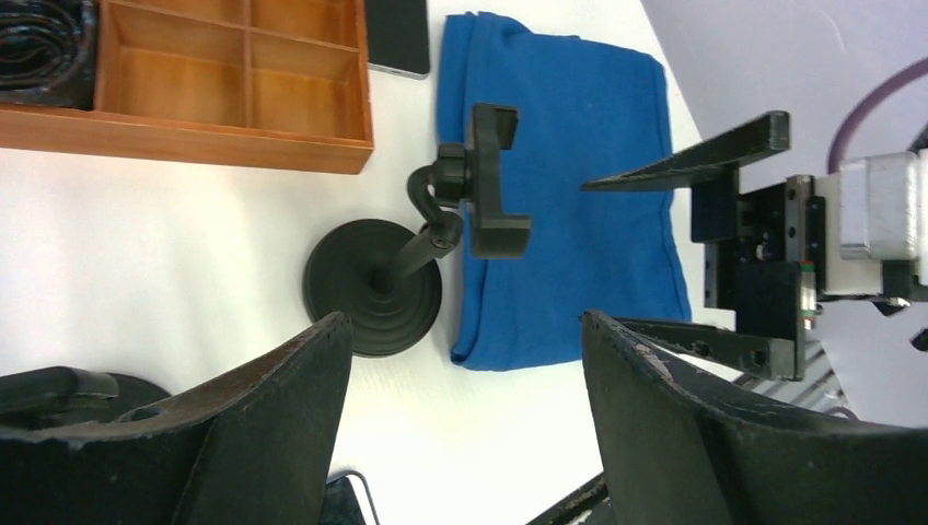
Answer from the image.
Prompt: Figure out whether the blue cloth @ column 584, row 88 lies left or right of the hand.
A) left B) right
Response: B) right

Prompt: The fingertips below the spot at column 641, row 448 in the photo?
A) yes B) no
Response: B) no

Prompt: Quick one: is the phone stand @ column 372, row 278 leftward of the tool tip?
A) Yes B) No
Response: A) Yes

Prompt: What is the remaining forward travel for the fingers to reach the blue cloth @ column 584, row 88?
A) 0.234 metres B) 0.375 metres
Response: B) 0.375 metres

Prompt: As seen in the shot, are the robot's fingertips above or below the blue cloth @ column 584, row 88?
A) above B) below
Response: B) below

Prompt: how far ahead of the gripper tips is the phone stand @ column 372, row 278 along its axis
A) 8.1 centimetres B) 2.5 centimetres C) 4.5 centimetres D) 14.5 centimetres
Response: D) 14.5 centimetres

